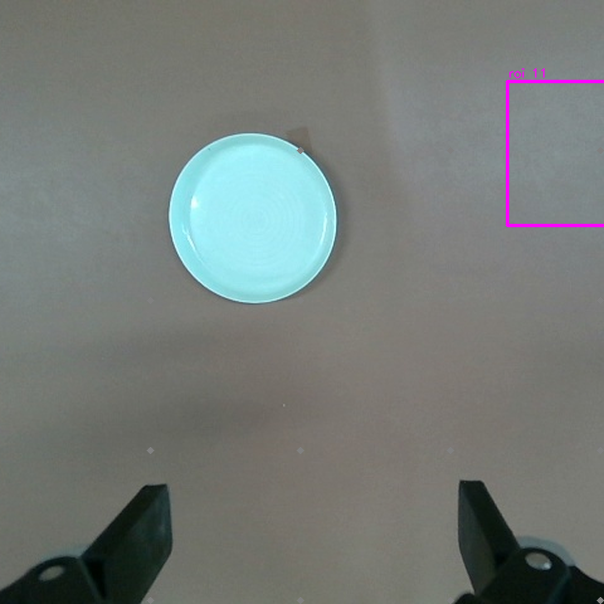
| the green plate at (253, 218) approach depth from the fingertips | 40.0 cm |
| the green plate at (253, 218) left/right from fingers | Left by 9.6 cm |
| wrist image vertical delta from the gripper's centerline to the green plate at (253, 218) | Up by 12.8 cm |
